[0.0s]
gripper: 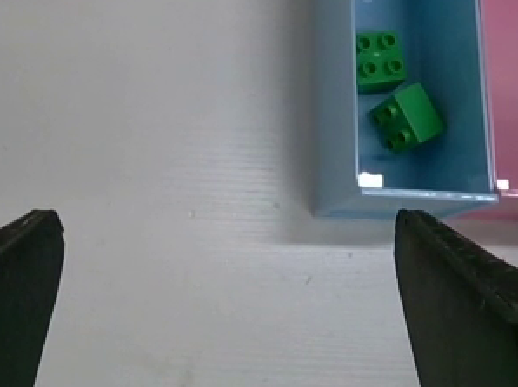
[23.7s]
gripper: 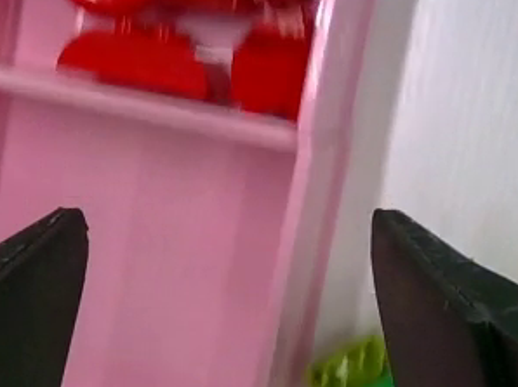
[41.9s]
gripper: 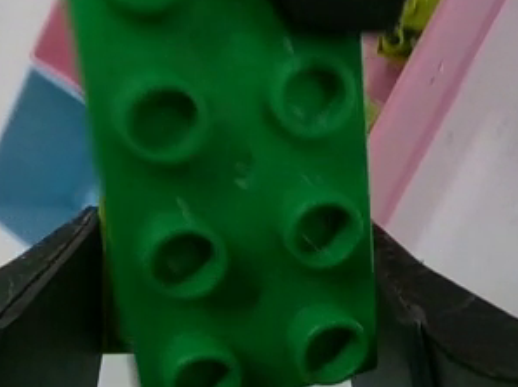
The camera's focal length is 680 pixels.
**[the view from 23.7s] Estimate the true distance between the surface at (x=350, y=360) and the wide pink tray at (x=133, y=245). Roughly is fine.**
Approximately 4 inches.

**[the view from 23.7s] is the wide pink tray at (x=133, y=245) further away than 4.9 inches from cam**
Yes

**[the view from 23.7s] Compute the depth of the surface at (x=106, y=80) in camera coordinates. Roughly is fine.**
I'd estimate 10 inches.

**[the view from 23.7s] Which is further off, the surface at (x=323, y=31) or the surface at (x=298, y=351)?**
It would be the surface at (x=298, y=351).

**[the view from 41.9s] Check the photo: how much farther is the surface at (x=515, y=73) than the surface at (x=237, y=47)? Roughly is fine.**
Close to 8 inches.

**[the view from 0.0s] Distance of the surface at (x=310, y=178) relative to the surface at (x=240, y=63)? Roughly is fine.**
Roughly 3 inches.

